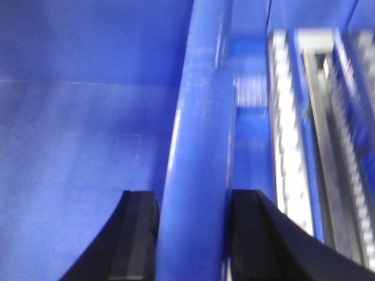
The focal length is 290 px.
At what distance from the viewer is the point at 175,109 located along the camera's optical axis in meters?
0.309

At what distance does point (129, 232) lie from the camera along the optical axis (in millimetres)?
88

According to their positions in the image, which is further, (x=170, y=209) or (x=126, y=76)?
(x=126, y=76)

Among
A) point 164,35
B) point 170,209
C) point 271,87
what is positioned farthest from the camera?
point 271,87

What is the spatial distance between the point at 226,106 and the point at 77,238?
0.680 feet

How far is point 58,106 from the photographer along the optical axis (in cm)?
32.0

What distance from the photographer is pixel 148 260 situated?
8.0 cm

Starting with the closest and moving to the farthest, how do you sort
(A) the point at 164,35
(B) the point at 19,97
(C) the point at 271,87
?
(A) the point at 164,35
(B) the point at 19,97
(C) the point at 271,87

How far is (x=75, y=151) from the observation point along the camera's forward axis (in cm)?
29.3

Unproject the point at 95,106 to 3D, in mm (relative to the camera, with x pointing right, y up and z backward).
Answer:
(-98, 28, -316)

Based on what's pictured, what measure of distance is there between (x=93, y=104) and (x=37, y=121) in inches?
2.46

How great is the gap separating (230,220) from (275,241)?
2.2 cm

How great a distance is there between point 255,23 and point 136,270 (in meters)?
0.500

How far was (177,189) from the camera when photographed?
0.333ft

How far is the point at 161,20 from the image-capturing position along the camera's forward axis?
23.5 centimetres

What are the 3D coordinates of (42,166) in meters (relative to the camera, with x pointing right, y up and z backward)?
(-0.143, -0.035, -0.291)

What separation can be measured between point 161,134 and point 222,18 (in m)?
0.167

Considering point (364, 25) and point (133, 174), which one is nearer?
point (133, 174)

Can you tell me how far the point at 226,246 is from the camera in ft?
0.322

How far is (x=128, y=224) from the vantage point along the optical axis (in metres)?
0.091

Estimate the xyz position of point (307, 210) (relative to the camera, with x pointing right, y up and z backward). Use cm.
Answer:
(14.7, -9.4, -35.3)

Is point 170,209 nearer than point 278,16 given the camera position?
Yes

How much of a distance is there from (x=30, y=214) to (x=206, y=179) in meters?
0.233
